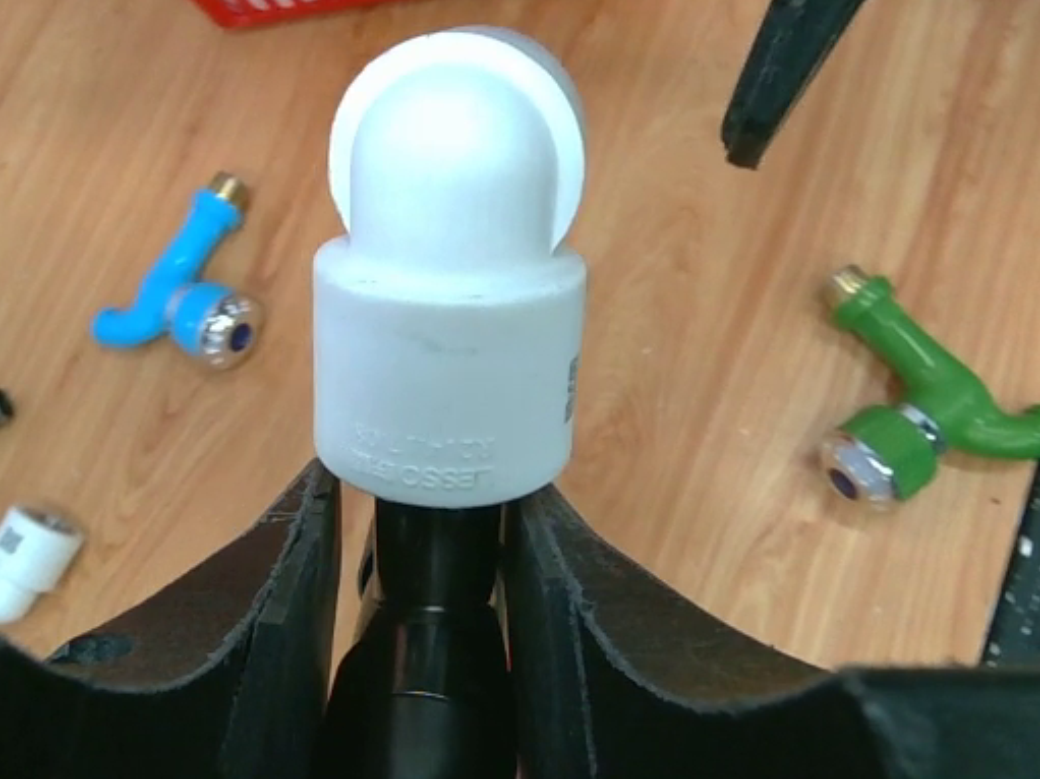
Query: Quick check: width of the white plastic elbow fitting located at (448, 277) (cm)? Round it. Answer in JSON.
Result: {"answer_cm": 3}
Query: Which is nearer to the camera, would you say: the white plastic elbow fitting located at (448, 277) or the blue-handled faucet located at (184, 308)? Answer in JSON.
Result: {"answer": "white plastic elbow fitting"}
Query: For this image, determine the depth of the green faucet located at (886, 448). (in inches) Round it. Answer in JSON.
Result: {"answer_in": 13}
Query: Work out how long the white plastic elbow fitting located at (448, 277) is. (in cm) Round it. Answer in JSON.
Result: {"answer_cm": 6}
